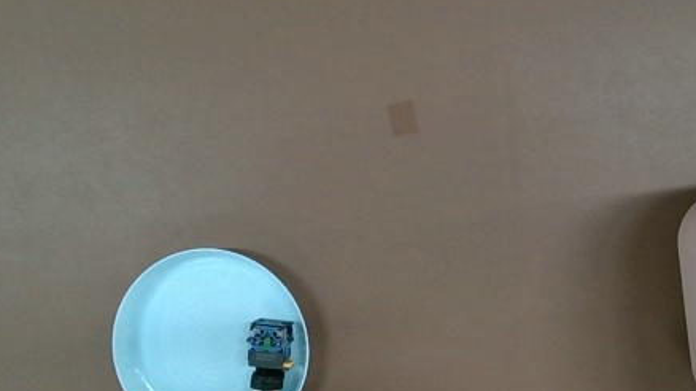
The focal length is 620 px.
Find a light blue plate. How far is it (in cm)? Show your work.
Pixel: (183, 321)
Endpoints: (113, 347), (309, 347)
Apparent span = 309 - 113 = 196 px
Actual span ~ 18.4 cm
Distance from the camera = focal length * actual span / apparent span = 620 * 18.4 / 196 = 58.2 cm
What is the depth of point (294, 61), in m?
0.558
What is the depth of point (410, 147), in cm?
55.7
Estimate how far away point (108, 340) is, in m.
0.588
